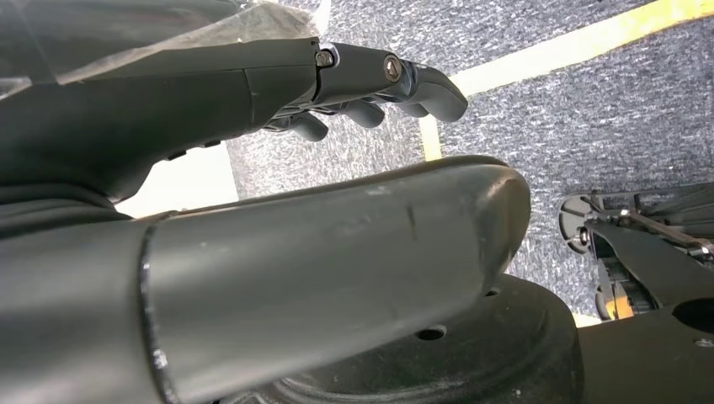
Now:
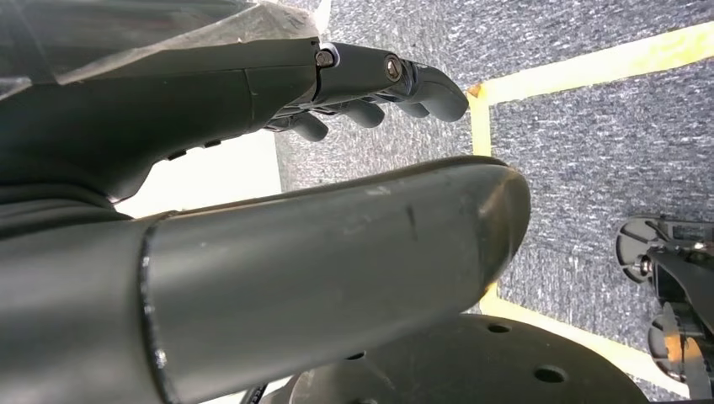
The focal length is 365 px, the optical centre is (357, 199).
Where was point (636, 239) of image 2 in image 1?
[574, 214]
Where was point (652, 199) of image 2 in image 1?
[584, 177]
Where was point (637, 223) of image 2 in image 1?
[574, 200]
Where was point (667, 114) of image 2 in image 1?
[586, 100]
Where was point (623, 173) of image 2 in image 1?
[557, 157]
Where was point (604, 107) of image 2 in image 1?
[534, 99]
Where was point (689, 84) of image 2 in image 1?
[599, 73]
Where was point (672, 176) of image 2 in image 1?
[597, 154]
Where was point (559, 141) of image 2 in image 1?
[500, 134]
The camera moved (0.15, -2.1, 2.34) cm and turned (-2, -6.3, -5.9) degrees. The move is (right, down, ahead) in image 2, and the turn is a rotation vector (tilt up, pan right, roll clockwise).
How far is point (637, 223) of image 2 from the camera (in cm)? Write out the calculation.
In image 1: (574, 200)
Lens distortion: small
Without the rotation = (574, 200) rotated by (2, 6.3, 5.9) degrees = (631, 213)
Shift in y = 213 - 223 = -10 px
Pixels from centre = 213 - 199 = 14 px
Depth = (focal length * move down - pixels from centre * move ahead) / shift = (365 * (-2.1) - 14 * 2.34) / (-10) = (-766.5 - 32.76) / (-10) = -799.26 / (-10) = 79.9 cm
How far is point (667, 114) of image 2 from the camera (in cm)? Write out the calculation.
In image 1: (586, 100)
Lens distortion: small
Without the rotation = (586, 100) rotated by (2, 6.3, 5.9) degrees = (660, 106)
Shift in y = 106 - 114 = -8 px, too small to triangulate
Depth ~ 75.9 cm
